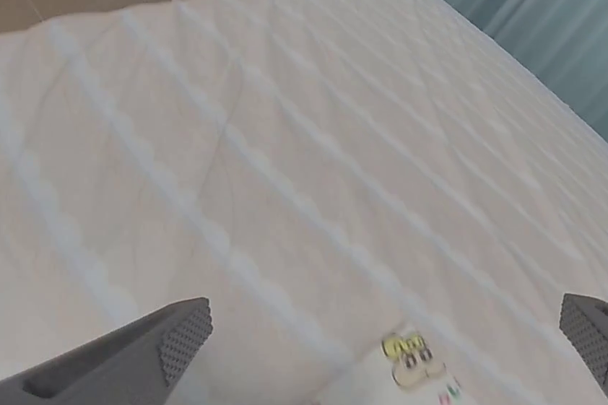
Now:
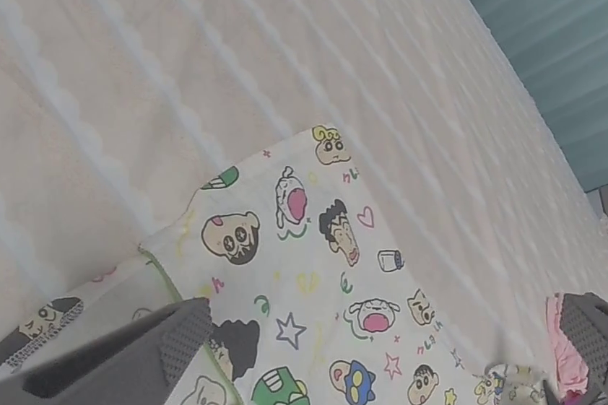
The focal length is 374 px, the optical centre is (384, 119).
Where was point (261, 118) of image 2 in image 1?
[305, 349]
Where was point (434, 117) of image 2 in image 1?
[542, 248]
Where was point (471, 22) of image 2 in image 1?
[546, 104]
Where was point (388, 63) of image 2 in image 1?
[471, 196]
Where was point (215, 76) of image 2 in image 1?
[228, 303]
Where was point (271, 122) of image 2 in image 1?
[323, 351]
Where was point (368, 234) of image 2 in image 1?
out of view
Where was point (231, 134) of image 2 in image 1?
[262, 391]
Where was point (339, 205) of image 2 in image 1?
out of view
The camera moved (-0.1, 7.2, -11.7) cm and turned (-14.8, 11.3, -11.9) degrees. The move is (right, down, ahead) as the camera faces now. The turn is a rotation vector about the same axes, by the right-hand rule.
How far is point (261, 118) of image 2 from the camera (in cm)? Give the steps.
Match in image 1: (305, 349)
Lens distortion: too large to triangulate
Estimated depth: about 33.9 cm
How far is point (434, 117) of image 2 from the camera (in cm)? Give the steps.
Match in image 1: (542, 248)
Lens distortion: too large to triangulate
Estimated depth: about 60.0 cm
